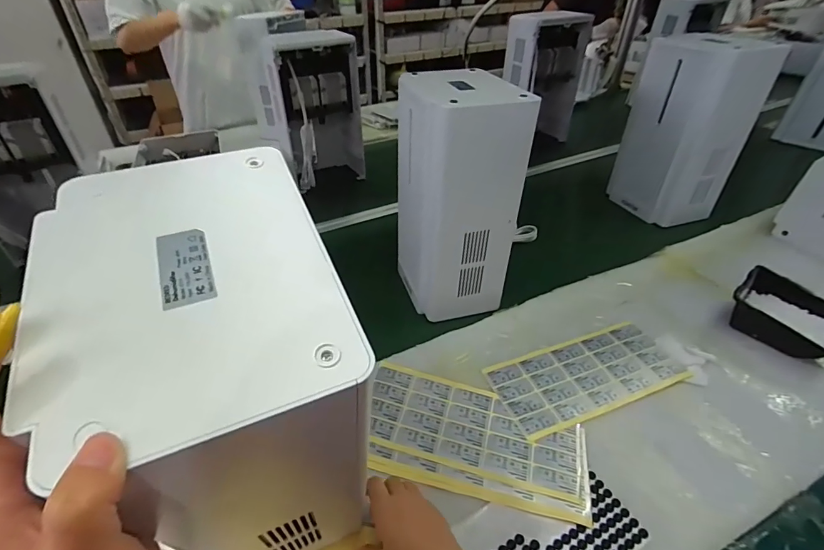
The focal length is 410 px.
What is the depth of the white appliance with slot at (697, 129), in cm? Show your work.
Edge pixels: (727, 35), (641, 219)
True size ≈ 43.3 cm
Apparent size = √((727 - 641)² + (219 - 35)²) = 203 px
Depth = focal length · true size / apparent size = 410 · 43.3 / 203 = 87.5 cm
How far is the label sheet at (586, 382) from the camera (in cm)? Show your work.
Edge pixels: (505, 410), (661, 347)
True size ≈ 24.4 cm
Apparent size = √((661 - 505)² + (410 - 347)²) = 168 px
Depth = focal length · true size / apparent size = 410 · 24.4 / 168 = 59.5 cm
